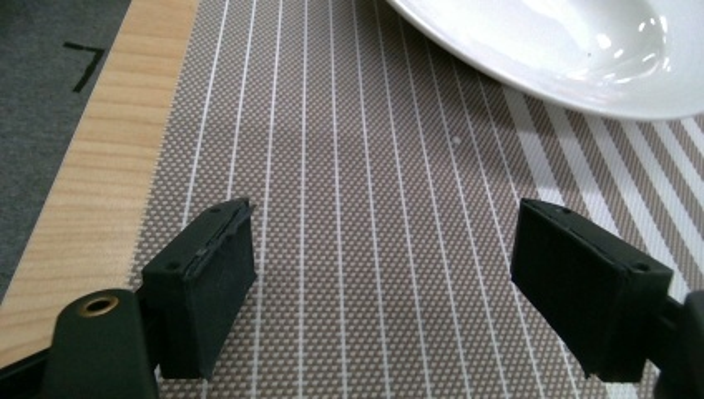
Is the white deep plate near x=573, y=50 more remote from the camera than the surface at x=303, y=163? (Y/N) Y
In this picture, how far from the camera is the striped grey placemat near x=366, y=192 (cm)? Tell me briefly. Close to 14.0 cm.
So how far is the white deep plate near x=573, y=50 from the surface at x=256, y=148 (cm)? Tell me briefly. Straight line: 20.2 cm.
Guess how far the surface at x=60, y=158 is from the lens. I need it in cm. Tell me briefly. 78.1 cm.
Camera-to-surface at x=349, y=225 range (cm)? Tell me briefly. Somewhere near 13.2 cm.
